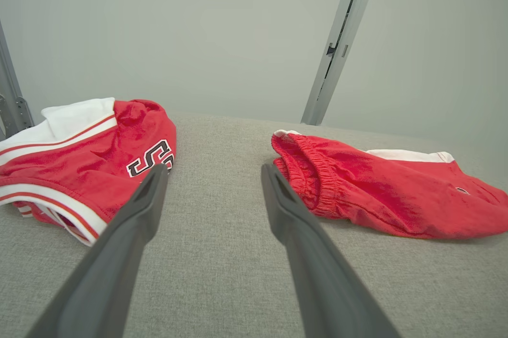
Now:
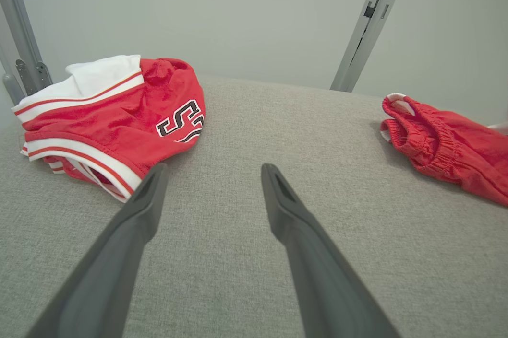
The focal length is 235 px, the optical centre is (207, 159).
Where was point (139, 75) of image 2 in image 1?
[112, 117]
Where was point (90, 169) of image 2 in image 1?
[57, 213]
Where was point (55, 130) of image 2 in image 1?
[25, 176]
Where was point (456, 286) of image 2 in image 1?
[408, 315]
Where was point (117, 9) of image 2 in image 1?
[98, 49]
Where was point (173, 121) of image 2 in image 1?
[144, 160]
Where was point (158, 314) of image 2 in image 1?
out of view
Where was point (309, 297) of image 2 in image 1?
on the gripper
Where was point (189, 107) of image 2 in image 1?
[160, 147]
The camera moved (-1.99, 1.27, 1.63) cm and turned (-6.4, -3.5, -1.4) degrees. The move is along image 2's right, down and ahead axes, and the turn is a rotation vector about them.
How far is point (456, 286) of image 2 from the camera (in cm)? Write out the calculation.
In image 1: (408, 315)
Lens distortion: too large to triangulate
Depth ≈ 17.1 cm
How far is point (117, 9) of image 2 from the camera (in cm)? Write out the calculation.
In image 1: (98, 49)
Lens distortion: small
Without the rotation = (98, 49) rotated by (6.4, 3.5, 1.4) degrees = (112, 16)
Disparity in y = 16 − 9 = 7 px, too small to triangulate
Depth ≈ 66.2 cm
